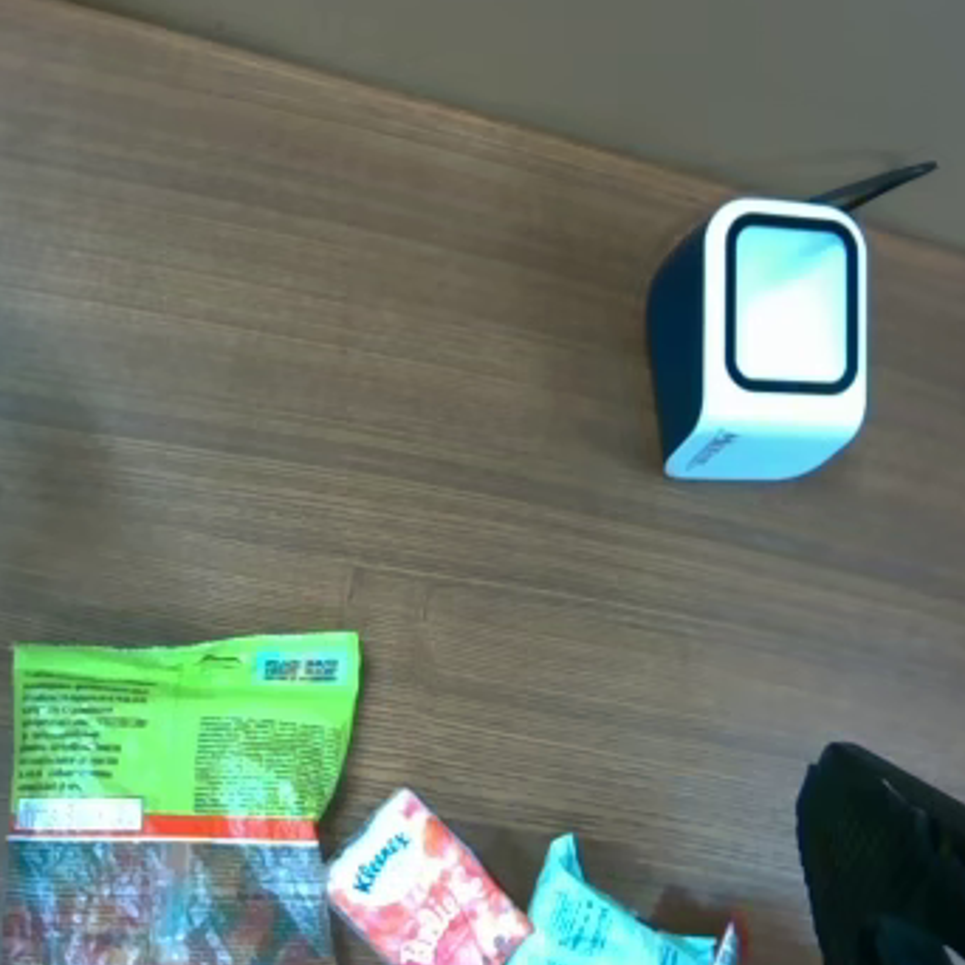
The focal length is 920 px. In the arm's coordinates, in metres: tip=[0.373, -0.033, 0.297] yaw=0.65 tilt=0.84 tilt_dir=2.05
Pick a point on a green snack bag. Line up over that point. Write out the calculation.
Green snack bag: pixel (181, 740)
Where the gripper would land: (209, 818)
Gap right in the image: about -0.013 m
Gap up in the image: about 0.029 m
Image right, in the arm's axes = (cos(yaw), sin(yaw)) = (cos(0.65), sin(0.65)) = (0.796, 0.605)
Image up, in the arm's axes = (-sin(yaw), cos(yaw)) = (-0.605, 0.796)
Move = gap right * image right + gap up * image up = -0.013 * (0.796, 0.605) + 0.029 * (-0.605, 0.796) = (-0.028, 0.015) m
Goal = tip + move = (0.373, -0.033) + (-0.028, 0.015) = (0.345, -0.018) m
Distance to move = sqrt((-0.028)^2 + 0.015^2) = 0.032 m
Lined up to begin with (within 0.02 m)? 0.032 >= 0.02, so no
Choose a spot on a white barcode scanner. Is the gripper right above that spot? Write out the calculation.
White barcode scanner: pixel (757, 292)
Where the gripper would land: (209, 818)
Gap right in the image: about 0.239 m
Gap up in the image: about 0.233 m
Image right, in the arm's axes = (cos(yaw), sin(yaw)) = (cos(0.65), sin(0.65)) = (0.796, 0.605)
Image up, in the arm's axes = (-sin(yaw), cos(yaw)) = (-0.605, 0.796)
Move = gap right * image right + gap up * image up = 0.239 * (0.796, 0.605) + 0.233 * (-0.605, 0.796) = (0.049, 0.330) m
Goal = tip + move = (0.373, -0.033) + (0.049, 0.330) = (0.422, 0.297) m
Distance to move = sqrt(0.049^2 + 0.330^2) = 0.334 m
Lined up (within 0.02 m)? 0.334 >= 0.02, so no
